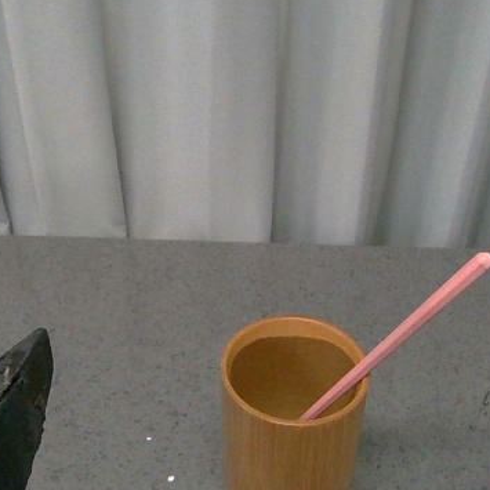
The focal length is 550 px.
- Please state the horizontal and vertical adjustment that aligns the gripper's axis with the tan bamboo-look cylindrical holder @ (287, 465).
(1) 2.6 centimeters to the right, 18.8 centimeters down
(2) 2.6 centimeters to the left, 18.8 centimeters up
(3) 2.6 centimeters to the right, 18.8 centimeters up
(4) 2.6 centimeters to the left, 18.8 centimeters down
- (1)
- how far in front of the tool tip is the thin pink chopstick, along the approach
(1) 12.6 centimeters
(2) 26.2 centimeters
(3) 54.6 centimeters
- (1)
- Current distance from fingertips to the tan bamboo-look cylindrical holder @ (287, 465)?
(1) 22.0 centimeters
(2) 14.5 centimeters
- (1)
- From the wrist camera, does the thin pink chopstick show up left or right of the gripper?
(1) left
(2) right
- (2)
